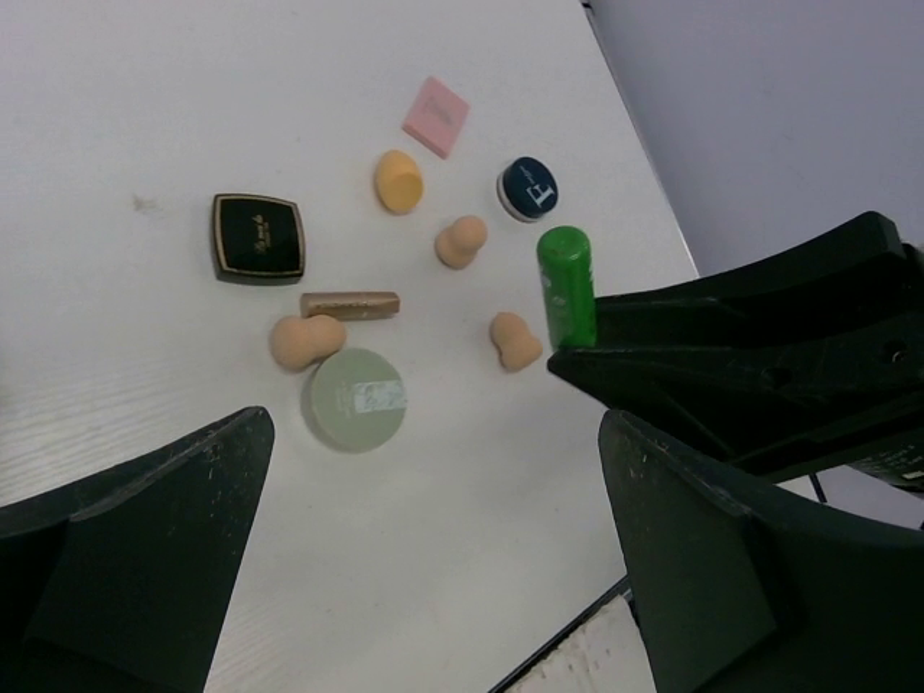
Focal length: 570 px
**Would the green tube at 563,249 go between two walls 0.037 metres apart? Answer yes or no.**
Yes

